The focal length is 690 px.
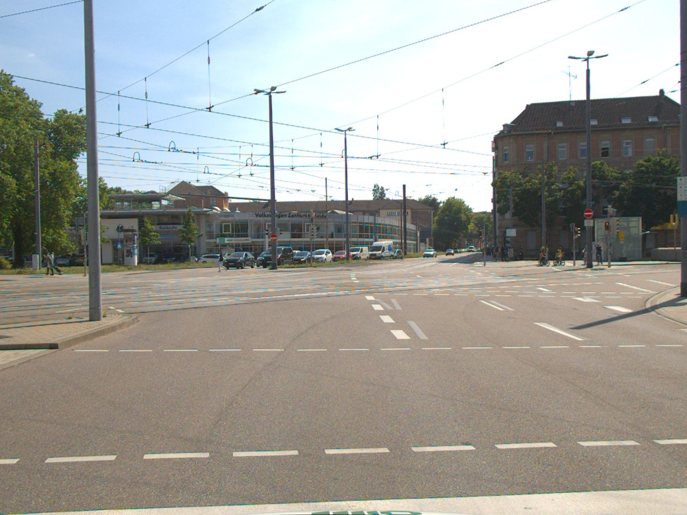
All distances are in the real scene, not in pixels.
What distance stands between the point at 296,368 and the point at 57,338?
176 inches

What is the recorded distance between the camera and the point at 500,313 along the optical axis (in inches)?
700

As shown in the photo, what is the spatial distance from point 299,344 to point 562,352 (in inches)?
169

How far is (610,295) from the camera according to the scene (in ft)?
77.7

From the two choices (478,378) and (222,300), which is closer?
(478,378)

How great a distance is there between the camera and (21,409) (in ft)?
21.9

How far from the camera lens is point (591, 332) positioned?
13986mm

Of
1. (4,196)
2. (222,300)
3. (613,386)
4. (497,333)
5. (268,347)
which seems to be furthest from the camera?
(4,196)

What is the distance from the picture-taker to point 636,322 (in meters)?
15.7

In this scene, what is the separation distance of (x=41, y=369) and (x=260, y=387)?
3.13 metres

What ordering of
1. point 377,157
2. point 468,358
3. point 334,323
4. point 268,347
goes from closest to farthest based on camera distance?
point 468,358 < point 268,347 < point 334,323 < point 377,157

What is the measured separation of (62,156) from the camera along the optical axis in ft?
249

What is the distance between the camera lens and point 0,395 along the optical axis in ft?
24.6

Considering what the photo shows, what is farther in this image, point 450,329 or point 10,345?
point 450,329

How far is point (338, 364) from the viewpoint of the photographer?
9.73 metres

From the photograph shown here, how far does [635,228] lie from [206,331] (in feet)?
215

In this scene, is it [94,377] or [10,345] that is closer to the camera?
[94,377]

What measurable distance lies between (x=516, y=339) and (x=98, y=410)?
8041 millimetres

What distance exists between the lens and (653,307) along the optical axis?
19.5m

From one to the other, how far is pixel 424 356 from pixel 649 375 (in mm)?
3097

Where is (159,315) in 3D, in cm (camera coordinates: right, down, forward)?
(-446, 133, 1670)

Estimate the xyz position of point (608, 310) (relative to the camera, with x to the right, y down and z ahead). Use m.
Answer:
(7.03, 1.34, 18.54)

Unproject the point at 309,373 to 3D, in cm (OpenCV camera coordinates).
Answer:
(-44, 142, 890)
